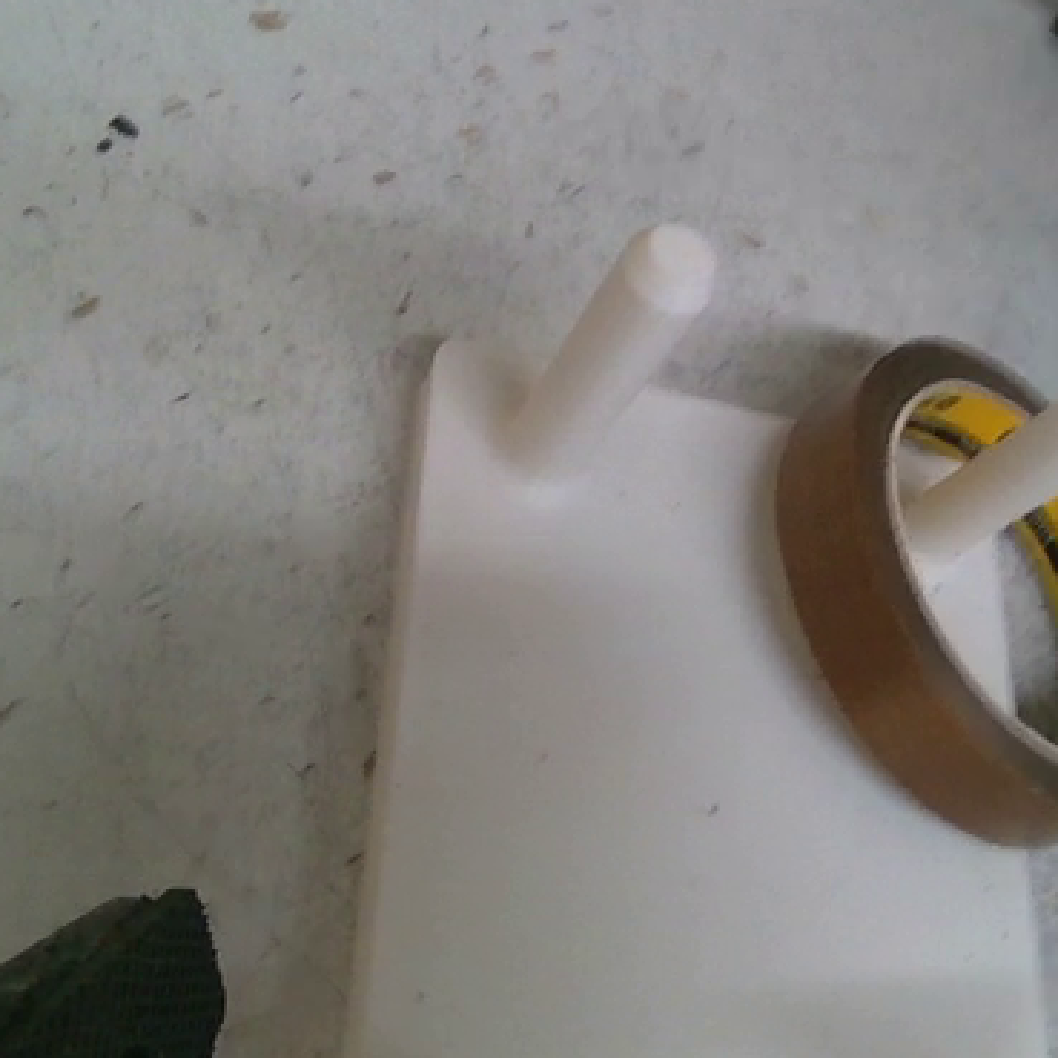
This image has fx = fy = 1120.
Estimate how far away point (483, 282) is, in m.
0.22
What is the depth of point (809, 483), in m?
0.20
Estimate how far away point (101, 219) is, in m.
0.19
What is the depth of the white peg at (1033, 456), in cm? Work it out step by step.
Real size ~ 1.3 cm
Edge pixels: (1018, 430), (1056, 495)
Apparent size = sqrt((1056 - 1018)**2 + (495 - 430)**2) = 75 px
Depth = focal length * real size / apparent size = 1120 * 1.3 / 75 = 19.4 cm
